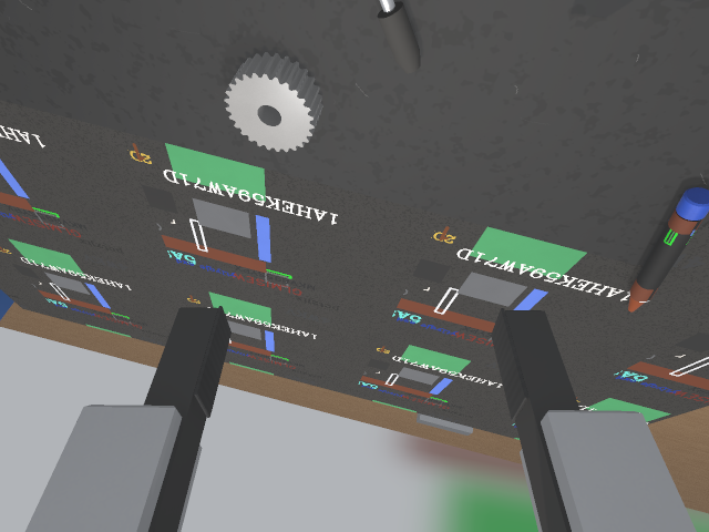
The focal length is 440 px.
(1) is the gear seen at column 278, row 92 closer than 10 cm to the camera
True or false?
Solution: false
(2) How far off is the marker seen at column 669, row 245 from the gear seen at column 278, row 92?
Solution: approx. 24.6 cm
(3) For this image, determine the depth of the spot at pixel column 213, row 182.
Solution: approx. 33.2 cm
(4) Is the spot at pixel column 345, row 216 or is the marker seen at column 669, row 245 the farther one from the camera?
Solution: the spot at pixel column 345, row 216
